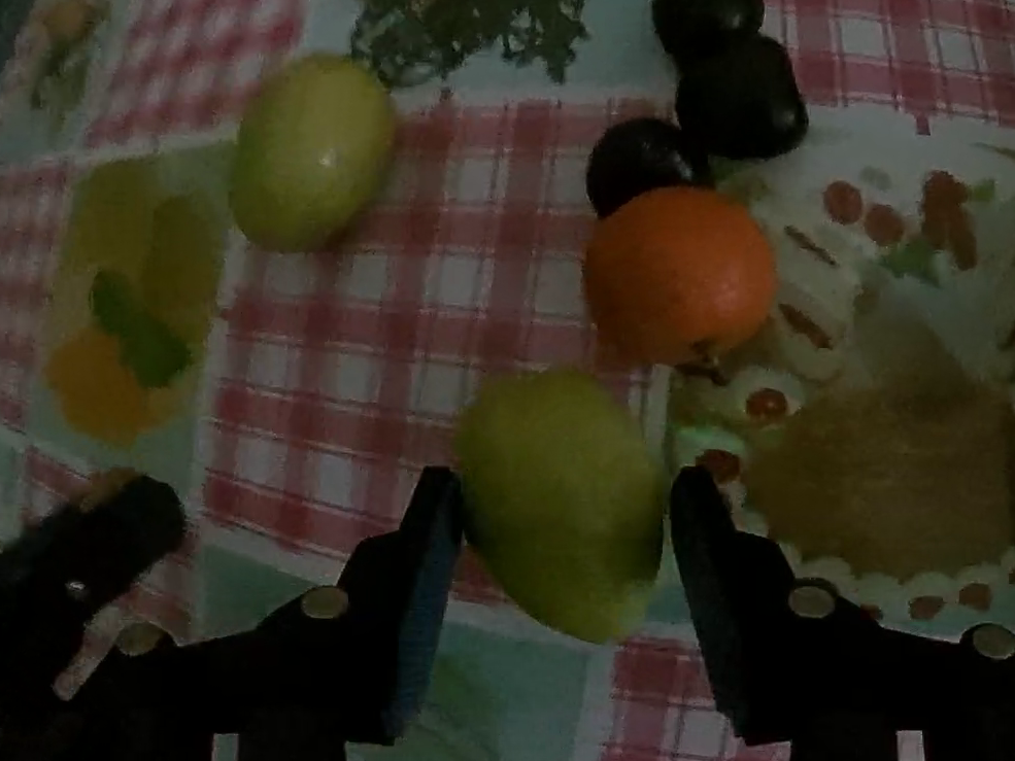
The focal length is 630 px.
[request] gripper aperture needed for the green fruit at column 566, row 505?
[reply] I'd estimate 34 mm.
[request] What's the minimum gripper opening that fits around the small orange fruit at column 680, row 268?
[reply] Around 35 mm across.
